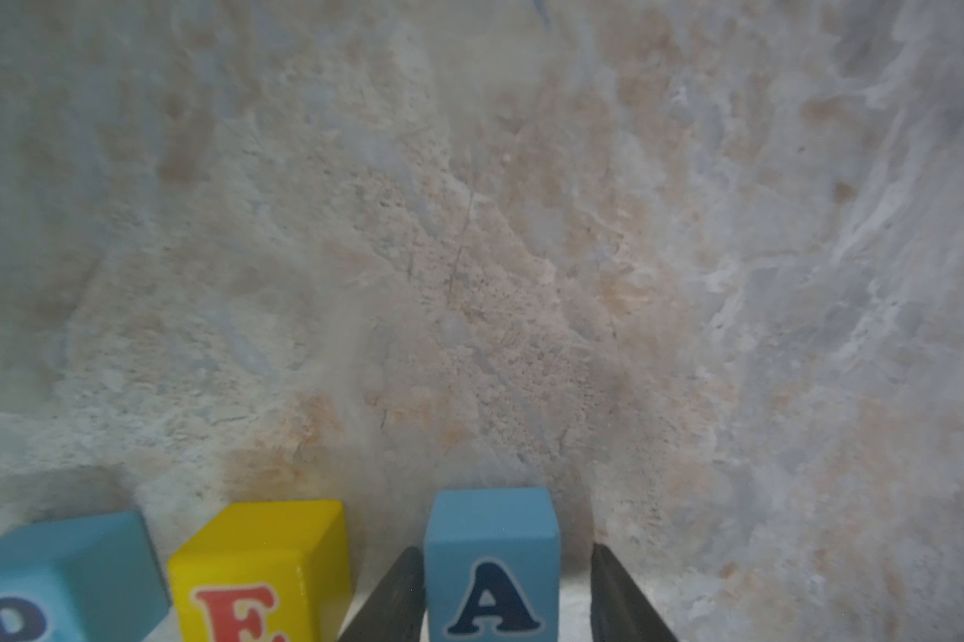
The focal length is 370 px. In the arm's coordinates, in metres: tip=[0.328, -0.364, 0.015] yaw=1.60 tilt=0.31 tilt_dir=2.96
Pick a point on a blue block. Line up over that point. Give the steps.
Blue block: at (80, 597)
Spot straight below the gripper: (512, 554)
Gap right in the picture ≈ -0.091 m
Gap up in the picture ≈ 0.005 m, after correcting for the viewing angle (in raw pixels, the point is below the landing spot)
Picture right, in the arm's axes = (cos(yaw), sin(yaw)) = (cos(1.60), sin(1.60)) = (-0.029, 1.000)
Picture up, in the arm's axes = (-sin(yaw), cos(yaw)) = (-1.000, -0.029)
Move = gap right * picture right + gap up * picture up = -0.091 * (-0.029, 1.000) + 0.005 * (-1.000, -0.029) = (-0.002, -0.091) m
Goal = tip + move = (0.328, -0.364) + (-0.002, -0.091) = (0.326, -0.455) m
Length of the move = sqrt((-0.002)^2 + (-0.091)^2) = 0.091 m
Lined up before moving (within 0.02 m)? 0.091 >= 0.02, so no
